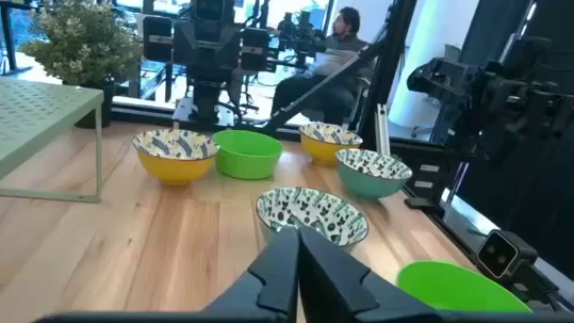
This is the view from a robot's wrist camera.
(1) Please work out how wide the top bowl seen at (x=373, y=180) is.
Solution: 11.2 cm
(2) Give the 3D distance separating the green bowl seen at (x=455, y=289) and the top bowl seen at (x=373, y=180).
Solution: 20.9 cm
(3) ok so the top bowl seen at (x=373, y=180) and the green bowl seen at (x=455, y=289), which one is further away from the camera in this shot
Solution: the top bowl
